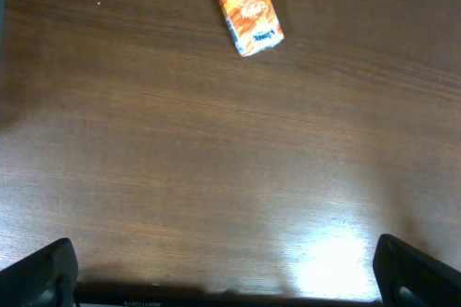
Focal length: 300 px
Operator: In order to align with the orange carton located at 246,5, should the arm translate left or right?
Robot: right
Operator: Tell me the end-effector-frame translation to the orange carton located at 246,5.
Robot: right: 0.022m, up: 0.066m, forward: 0.305m
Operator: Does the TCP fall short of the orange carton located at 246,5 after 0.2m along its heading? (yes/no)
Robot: yes
